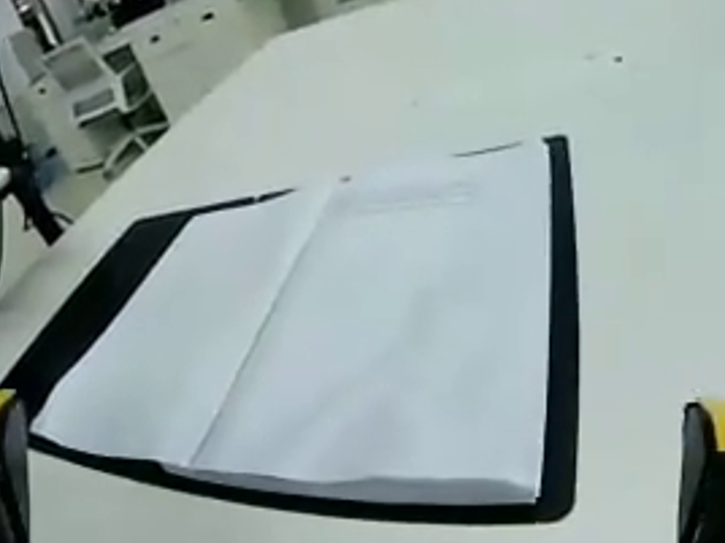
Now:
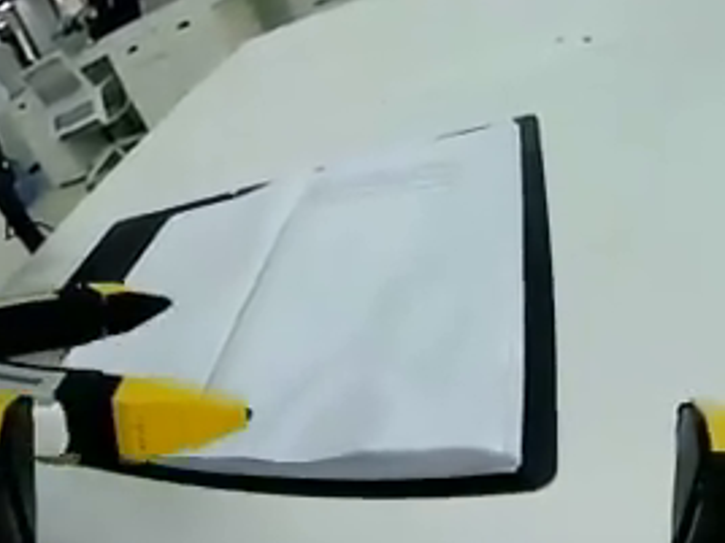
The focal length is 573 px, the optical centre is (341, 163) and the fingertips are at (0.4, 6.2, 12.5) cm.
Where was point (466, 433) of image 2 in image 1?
[487, 462]
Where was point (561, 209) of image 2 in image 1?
[587, 234]
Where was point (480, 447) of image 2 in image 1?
[500, 477]
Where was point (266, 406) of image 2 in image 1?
[286, 423]
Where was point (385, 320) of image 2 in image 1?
[410, 341]
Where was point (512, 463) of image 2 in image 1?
[531, 494]
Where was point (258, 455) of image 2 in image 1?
[276, 472]
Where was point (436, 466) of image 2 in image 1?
[456, 493]
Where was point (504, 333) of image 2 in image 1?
[529, 359]
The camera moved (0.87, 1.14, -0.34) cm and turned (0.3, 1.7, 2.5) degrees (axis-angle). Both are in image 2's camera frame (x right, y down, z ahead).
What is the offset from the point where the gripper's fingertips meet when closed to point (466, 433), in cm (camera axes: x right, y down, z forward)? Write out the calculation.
In image 1: (487, 462)
Lens distortion: too large to triangulate
Depth ≈ 22.3 cm
Right of the camera ≈ 5.4 cm
Down from the camera ≈ 11.7 cm
From the fingertips = (right, down, depth) − fingertips = (5.4, 11.7, 22.3) − (0.4, 6.2, 12.5) = (5.0, 5.5, 9.8) cm
Between the fingers? no
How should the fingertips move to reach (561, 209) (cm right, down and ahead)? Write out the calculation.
In image 1: (587, 234)
Lens distortion: too large to triangulate
Depth ≈ 34.2 cm
Right of the camera ≈ 13.9 cm
Down from the camera ≈ 2.9 cm
From the fingertips = (right, down, depth) − fingertips = (13.9, 2.9, 34.2) − (0.4, 6.2, 12.5) = (13.5, -3.3, 21.7) cm
Between the fingers? no
